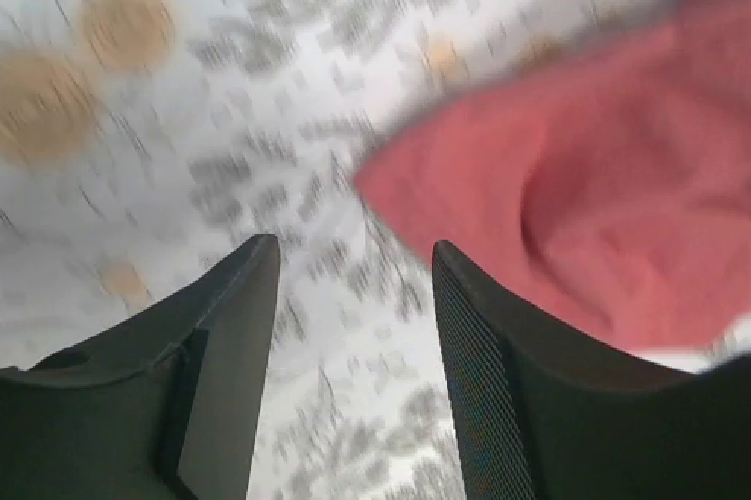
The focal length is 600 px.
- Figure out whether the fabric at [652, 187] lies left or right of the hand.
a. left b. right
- b
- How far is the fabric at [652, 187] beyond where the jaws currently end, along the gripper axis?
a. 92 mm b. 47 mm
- b
